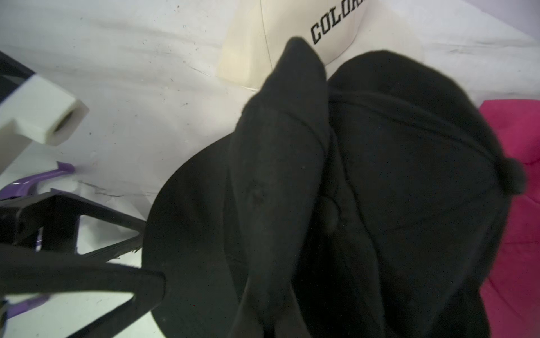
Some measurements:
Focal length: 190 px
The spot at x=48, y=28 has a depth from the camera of 247 millimetres.
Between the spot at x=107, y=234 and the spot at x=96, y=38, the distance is 229 millimetres.
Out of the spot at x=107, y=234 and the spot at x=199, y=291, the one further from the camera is the spot at x=107, y=234.
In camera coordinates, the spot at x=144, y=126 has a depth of 217 millimetres.
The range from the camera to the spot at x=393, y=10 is 240 millimetres.
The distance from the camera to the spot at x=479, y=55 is 226 millimetres.
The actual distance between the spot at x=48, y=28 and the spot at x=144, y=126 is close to 193 millimetres.
